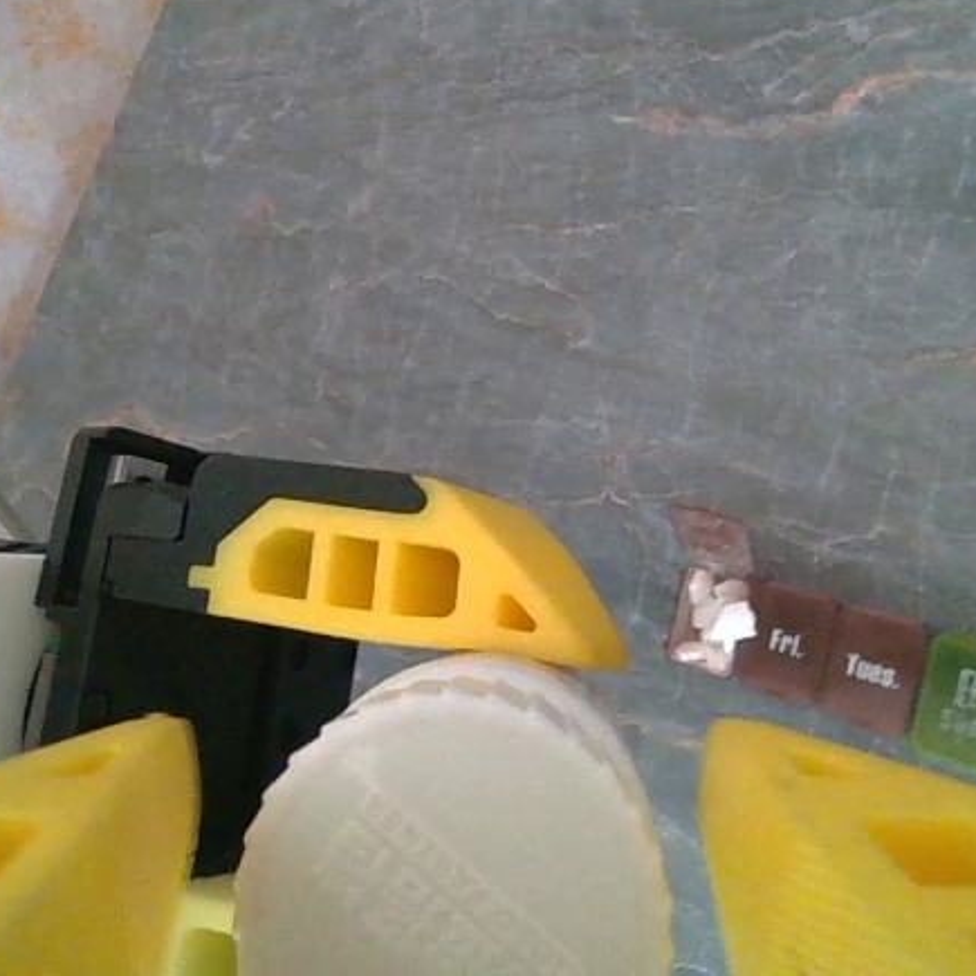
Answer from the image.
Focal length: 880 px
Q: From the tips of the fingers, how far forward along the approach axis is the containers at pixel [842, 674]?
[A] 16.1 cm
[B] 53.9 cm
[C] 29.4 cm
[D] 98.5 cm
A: [A] 16.1 cm
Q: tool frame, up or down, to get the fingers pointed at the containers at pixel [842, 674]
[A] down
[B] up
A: [A] down
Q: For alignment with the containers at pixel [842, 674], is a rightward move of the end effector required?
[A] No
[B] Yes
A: [B] Yes
